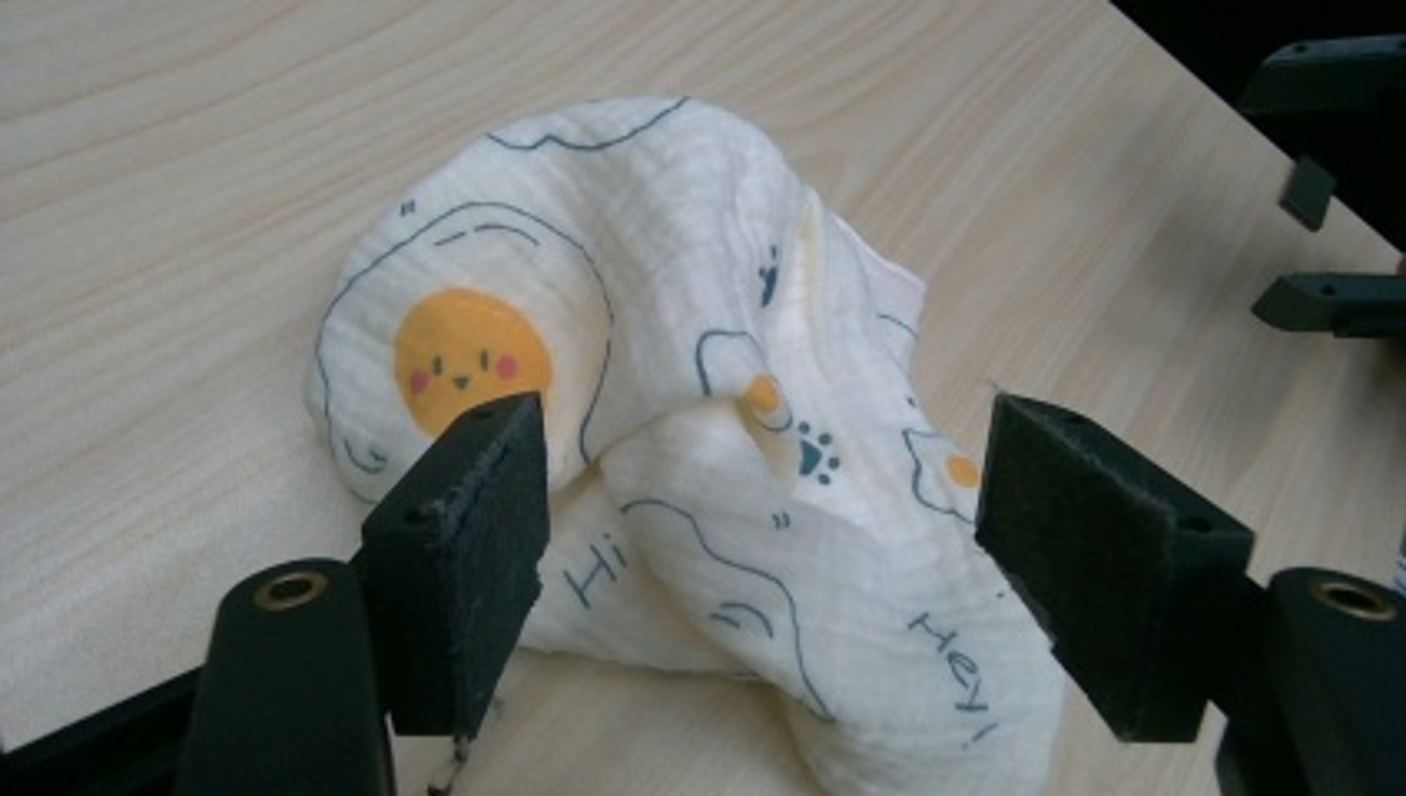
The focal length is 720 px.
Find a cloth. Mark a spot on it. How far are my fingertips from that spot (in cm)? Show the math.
Where the fingertips would meet: pixel (764, 446), depth ≈ 11.4 cm
Cloth: pixel (698, 436), depth ≈ 13.5 cm
Forward = object depth − fingertip depth = 13.5 − 11.4 = 2.1 cm
Right of the fingertips ≈ -1.1 cm
Down from the fingertips ≈ 0.0 cm
Distance = √(forward² + right² + down²) = √(2.1² + (-1.1)² + 0.0²) = 2.4 cm
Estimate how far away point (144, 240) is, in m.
0.165
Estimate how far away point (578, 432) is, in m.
0.151
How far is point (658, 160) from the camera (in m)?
0.151
